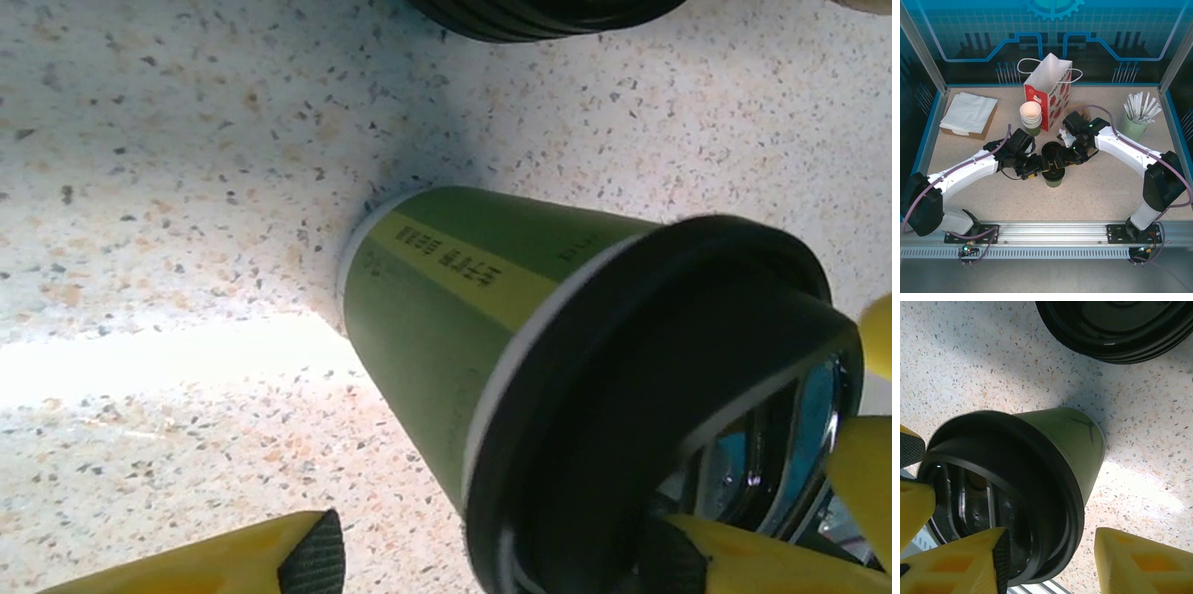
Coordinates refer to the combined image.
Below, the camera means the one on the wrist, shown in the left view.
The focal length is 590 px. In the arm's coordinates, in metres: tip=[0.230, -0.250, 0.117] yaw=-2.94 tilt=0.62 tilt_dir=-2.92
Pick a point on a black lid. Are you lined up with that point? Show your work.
Black lid: pixel (667, 403)
Spot straight below the gripper: (492, 540)
Gap right in the image ≈ 0.021 m
Gap up in the image ≈ 0.024 m
Image right, in the arm's axes = (cos(yaw), sin(yaw)) = (cos(-2.94), sin(-2.94)) = (-0.980, -0.200)
Image up, in the arm's axes = (-sin(yaw), cos(yaw)) = (0.200, -0.980)
Move = gap right × image right + gap up × image up = 0.021 × (-0.980, -0.200) + 0.024 × (0.200, -0.980) = (-0.016, -0.028) m
Target = tip + move = (0.230, -0.250) + (-0.016, -0.028) = (0.214, -0.278) m
Length of the move = √((-0.016)² + (-0.028)²) = 0.032 m
Lined up (within 0.02 m)? 0.032 ≥ 0.02, so no
